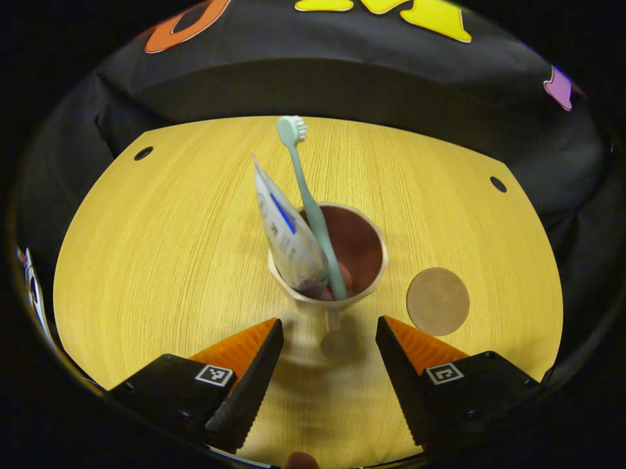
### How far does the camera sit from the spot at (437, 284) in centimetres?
20.6

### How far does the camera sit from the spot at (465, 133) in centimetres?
35.0

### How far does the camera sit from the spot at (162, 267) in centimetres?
20.8

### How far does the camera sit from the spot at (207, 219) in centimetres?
24.9

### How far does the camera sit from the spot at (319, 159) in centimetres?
32.1

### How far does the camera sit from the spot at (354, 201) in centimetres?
27.2

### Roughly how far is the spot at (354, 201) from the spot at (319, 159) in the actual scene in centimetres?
11.1

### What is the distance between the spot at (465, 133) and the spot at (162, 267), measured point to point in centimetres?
66.3

